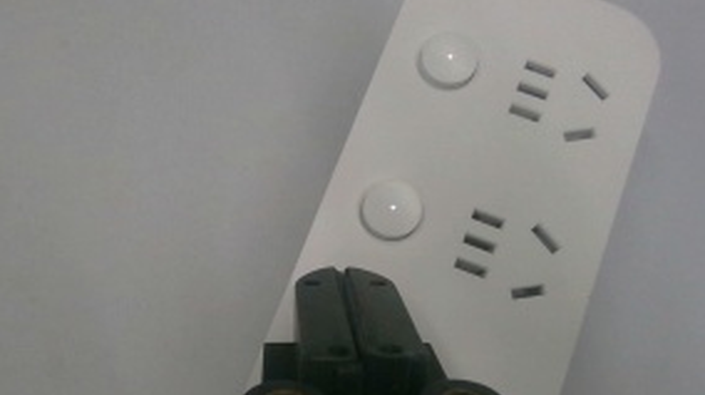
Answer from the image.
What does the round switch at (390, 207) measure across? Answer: 1.4 cm
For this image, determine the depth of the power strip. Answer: 13.1 cm
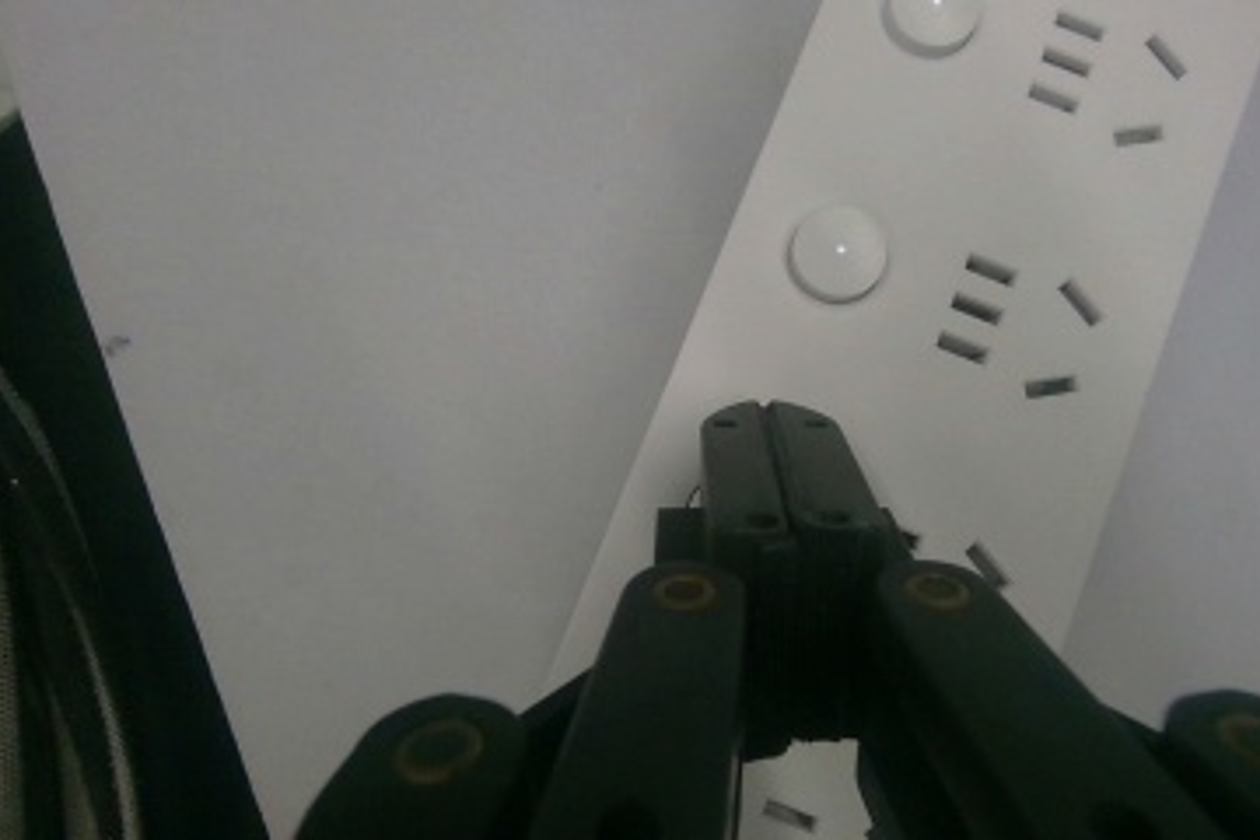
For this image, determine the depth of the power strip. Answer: 11.3 cm
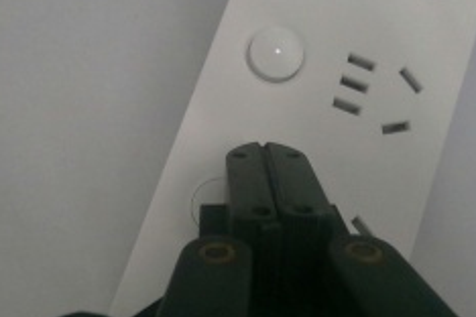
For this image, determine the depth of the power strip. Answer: 11.6 cm
